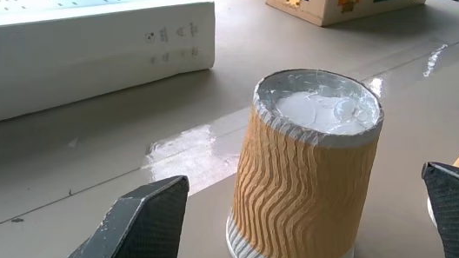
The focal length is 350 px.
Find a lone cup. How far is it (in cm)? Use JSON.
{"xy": [307, 181], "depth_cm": 12.6}
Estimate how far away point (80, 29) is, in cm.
23.5
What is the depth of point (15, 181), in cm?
19.4
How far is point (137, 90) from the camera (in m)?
0.29
